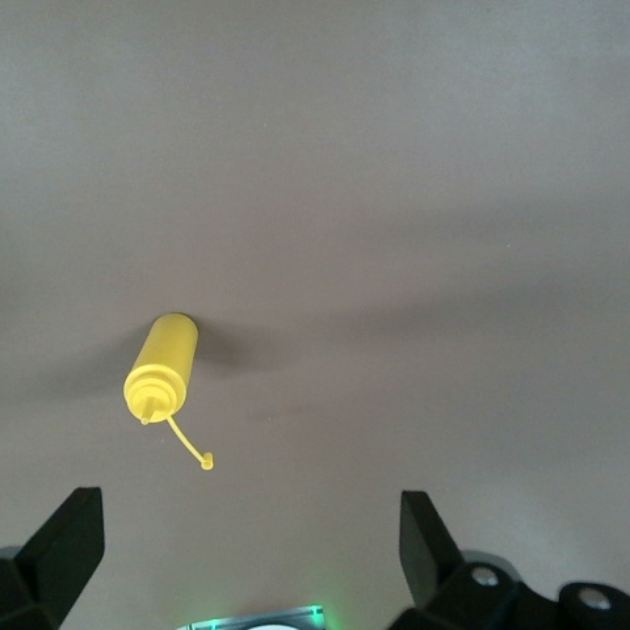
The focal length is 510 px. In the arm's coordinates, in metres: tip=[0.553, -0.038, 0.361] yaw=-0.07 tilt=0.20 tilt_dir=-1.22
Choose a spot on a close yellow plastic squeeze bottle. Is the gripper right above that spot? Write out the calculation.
Close yellow plastic squeeze bottle: at (159, 377)
Going straight down, the gripper lands at: (243, 270)
Offset right in the image ≈ -0.065 m
Offset up in the image ≈ -0.047 m
Image right, in the arm's axes = (cos(yaw), sin(yaw)) = (cos(-0.07), sin(-0.07)) = (0.998, -0.070)
Image up, in the arm's axes = (-sin(yaw), cos(yaw)) = (0.070, 0.998)
Move = offset right × image right + offset up × image up = -0.065 × (0.998, -0.070) + (-0.047) × (0.070, 0.998) = (-0.068, -0.042) m
Goal = tip + move = (0.553, -0.038) + (-0.068, -0.042) = (0.485, -0.080) m
Distance to move = √((-0.068)² + (-0.042)²) = 0.080 m
Lined up (within 0.02 m)? 0.080 ≥ 0.02, so no
